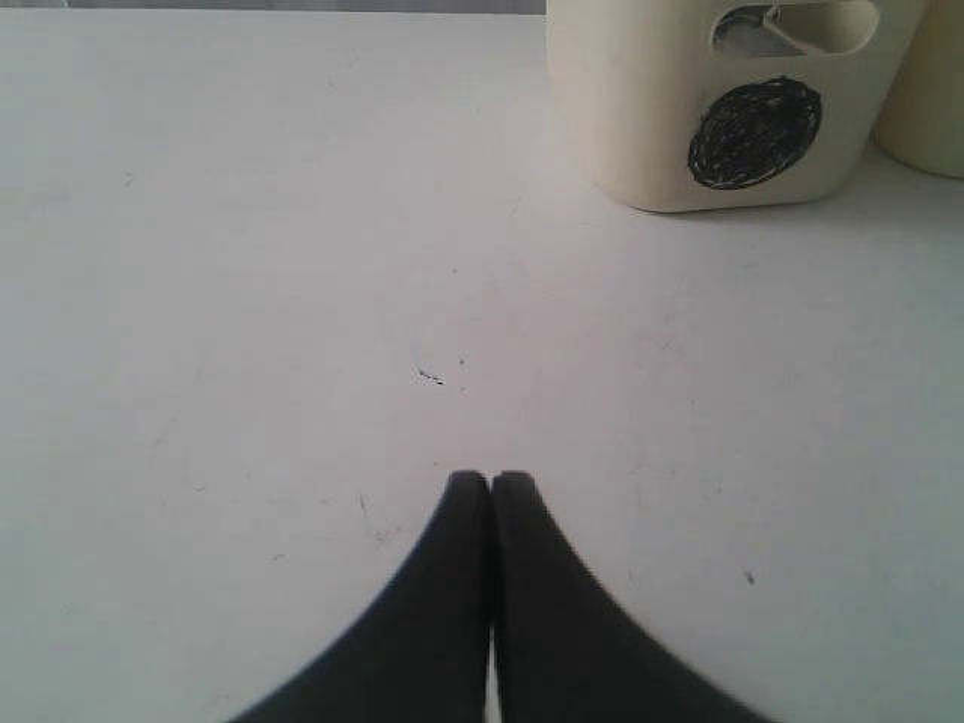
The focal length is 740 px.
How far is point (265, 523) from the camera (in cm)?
27.0
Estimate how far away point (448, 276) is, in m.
0.384
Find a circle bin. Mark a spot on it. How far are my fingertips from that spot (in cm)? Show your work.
Where the fingertips would meet: at (489, 525), depth ≈ 12.0 cm
Circle bin: at (633, 137), depth ≈ 38.6 cm
Ahead = object depth - fingertip depth = 38.6 - 12.0 = 26.6 cm
Right of the fingertips ≈ 7.8 cm
Down from the fingertips ≈ -13.1 cm
Total distance = √(ahead² + right² + down²) = √(26.6² + 7.8² + (-13.1)²) = 30.7 cm
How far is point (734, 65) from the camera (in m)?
0.345
